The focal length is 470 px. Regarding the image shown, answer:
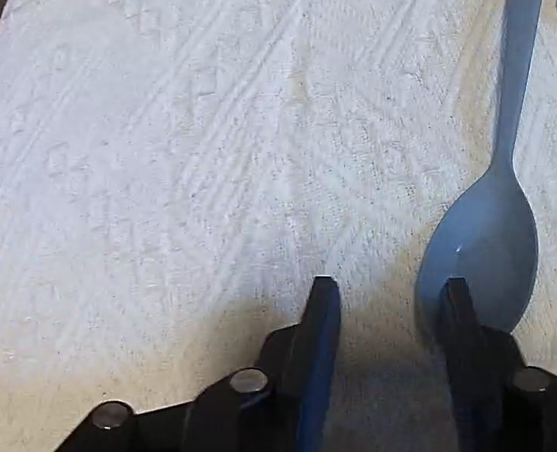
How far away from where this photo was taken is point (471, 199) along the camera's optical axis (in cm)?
14.7

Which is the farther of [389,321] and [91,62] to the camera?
[91,62]

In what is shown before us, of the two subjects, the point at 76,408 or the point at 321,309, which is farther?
the point at 76,408

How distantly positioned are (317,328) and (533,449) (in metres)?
0.052

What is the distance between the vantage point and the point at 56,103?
0.192m

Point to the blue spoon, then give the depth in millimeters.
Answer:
(486,216), 145 millimeters

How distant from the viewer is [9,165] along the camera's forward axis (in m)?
0.187

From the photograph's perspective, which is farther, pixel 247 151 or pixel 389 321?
pixel 247 151

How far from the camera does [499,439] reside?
71mm

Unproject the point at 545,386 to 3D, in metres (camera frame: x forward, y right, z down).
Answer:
(0.073, 0.047, 0.032)

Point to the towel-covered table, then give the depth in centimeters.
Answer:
(211, 78), 18.1 centimeters

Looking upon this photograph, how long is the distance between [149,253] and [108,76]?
8.3cm

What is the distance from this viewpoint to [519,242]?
0.462ft

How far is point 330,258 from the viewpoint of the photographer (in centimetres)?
15.2

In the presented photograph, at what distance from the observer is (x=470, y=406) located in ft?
0.250

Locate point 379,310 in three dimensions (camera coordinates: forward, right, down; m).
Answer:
(0.144, 0.031, 0.027)

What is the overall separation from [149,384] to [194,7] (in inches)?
6.17

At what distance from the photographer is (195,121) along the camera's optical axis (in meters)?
0.176
